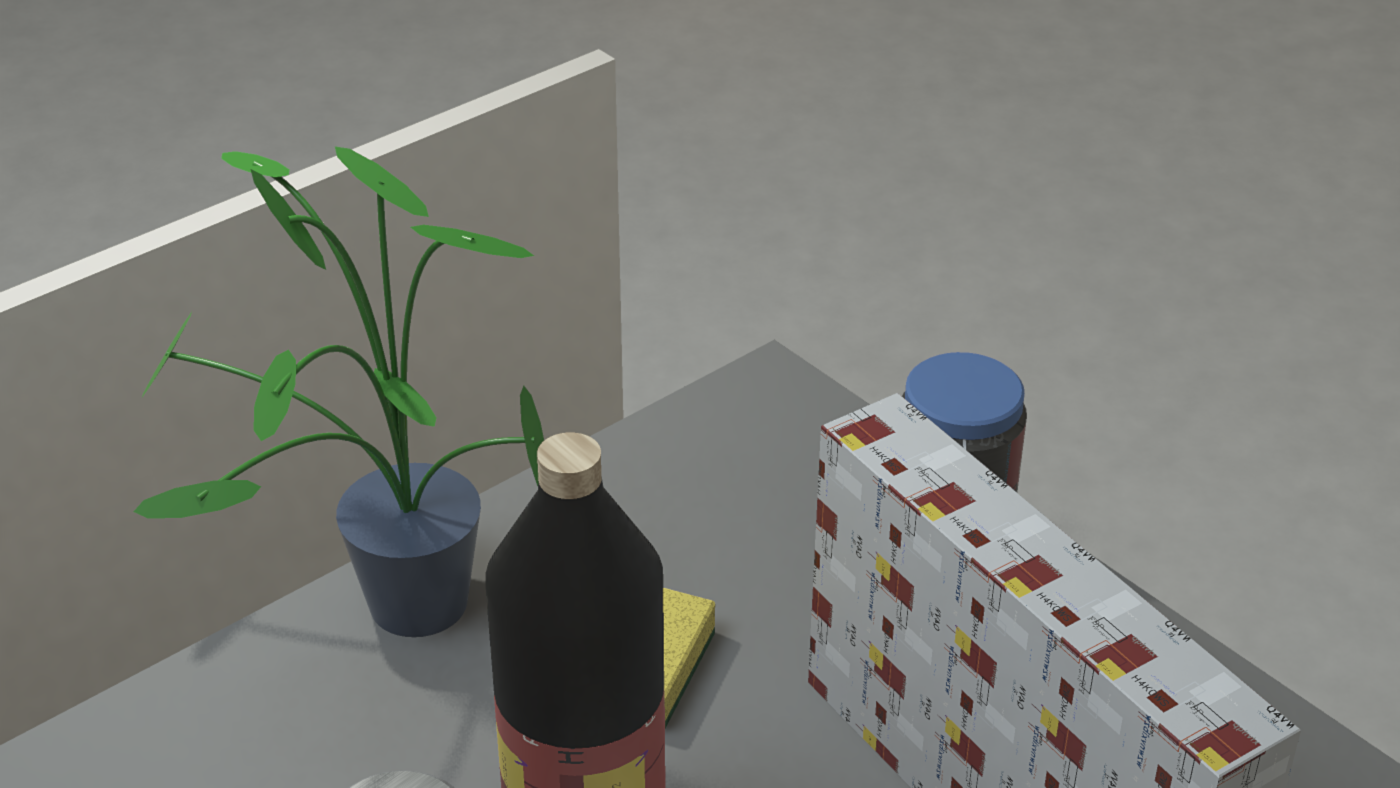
| dist the bottle located at column 577, row 634 to the spot at column 681, row 626 | 1 foot |
| distance from camera to the bottle located at column 577, row 634 | 3 feet |
| line length the spot at column 254, row 324 to the box located at column 1005, row 635 | 2 feet |
| depth gap the spot at column 827, row 143 vs the box located at column 1005, row 635 | 6 feet |
